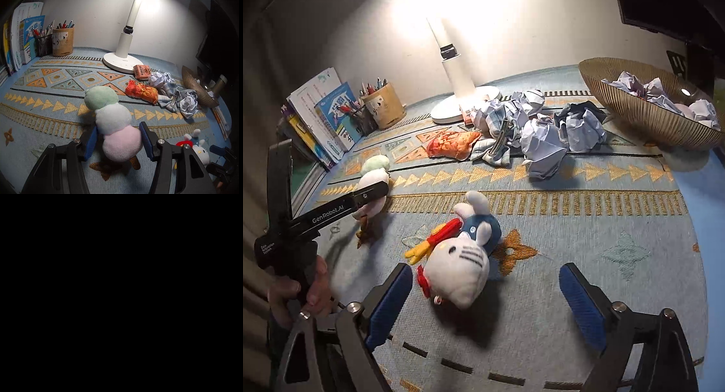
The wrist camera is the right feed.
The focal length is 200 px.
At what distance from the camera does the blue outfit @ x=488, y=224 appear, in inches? About 5.8 in.
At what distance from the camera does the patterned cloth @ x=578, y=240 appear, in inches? About 5.8 in.
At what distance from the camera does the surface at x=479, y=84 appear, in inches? About 17.8 in.
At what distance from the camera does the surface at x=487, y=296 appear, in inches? About 5.5 in.
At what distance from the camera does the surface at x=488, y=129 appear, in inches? About 11.5 in.
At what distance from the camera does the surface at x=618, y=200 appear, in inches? About 6.2 in.
